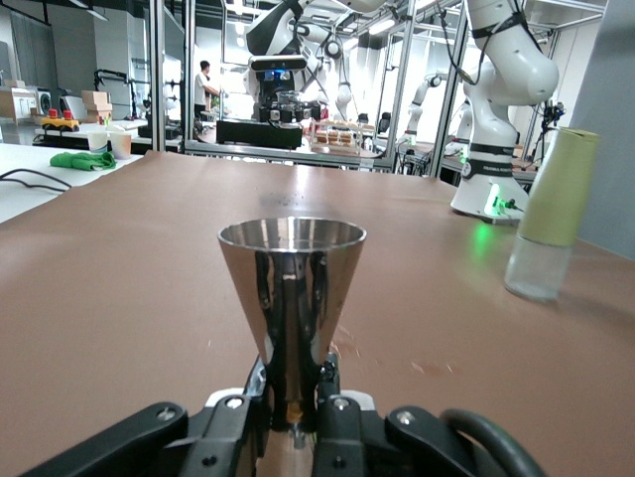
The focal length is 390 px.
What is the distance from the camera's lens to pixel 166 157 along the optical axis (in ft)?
4.717

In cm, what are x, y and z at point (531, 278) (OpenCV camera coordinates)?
(30.0, 5.1, 54.4)

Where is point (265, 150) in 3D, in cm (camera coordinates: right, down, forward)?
(-30.3, -50.8, 212.1)

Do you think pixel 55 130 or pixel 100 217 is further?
pixel 55 130

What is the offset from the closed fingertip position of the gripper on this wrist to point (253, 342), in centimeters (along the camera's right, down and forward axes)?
(-5.5, 3.5, 21.2)

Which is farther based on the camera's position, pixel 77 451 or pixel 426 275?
pixel 426 275

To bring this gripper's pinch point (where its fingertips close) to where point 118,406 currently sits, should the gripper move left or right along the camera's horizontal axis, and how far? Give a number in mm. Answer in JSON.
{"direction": "left", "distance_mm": 138}

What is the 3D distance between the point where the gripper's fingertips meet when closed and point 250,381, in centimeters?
3.4

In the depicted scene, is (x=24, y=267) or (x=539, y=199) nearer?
(x=24, y=267)

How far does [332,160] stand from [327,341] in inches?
84.48

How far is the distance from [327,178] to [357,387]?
1.094 m

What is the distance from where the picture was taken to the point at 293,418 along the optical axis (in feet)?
0.418

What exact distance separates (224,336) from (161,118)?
1316 mm

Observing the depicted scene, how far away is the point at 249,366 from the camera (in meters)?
0.343

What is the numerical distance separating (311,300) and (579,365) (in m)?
0.419

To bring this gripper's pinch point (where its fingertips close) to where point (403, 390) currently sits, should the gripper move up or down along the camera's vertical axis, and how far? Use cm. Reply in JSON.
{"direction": "down", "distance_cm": 6.6}

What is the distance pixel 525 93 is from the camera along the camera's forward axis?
34.60 inches

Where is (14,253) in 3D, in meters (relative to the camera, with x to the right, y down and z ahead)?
(-0.407, 0.015, 0.506)

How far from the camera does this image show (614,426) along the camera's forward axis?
1.040 feet

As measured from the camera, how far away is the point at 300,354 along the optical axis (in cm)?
11.4

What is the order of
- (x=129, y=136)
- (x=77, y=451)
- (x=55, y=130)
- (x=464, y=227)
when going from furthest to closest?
(x=55, y=130), (x=129, y=136), (x=464, y=227), (x=77, y=451)

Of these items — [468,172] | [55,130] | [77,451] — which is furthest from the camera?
[55,130]

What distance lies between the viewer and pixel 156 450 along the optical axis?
10.4 cm

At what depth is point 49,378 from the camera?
29.9 cm

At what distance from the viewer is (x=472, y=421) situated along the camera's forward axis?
10.4 centimetres

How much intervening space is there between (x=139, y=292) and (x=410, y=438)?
0.416 m

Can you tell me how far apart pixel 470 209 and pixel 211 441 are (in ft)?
3.403
